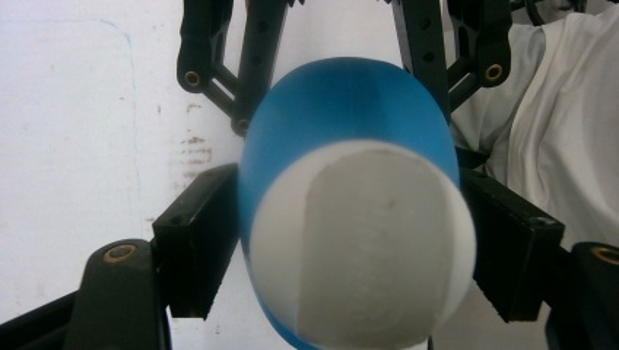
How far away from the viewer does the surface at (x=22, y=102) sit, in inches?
That's 12.5 in.
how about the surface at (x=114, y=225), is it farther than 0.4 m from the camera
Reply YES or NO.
NO
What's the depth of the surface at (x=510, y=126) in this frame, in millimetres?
It's about 440 mm away.
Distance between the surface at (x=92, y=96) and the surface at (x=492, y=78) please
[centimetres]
I get 35.6 cm.
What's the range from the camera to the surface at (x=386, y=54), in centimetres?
The surface at (x=386, y=54) sits about 30.3 cm away.
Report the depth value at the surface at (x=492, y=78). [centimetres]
The camera is 8.2 cm from the surface at (x=492, y=78).
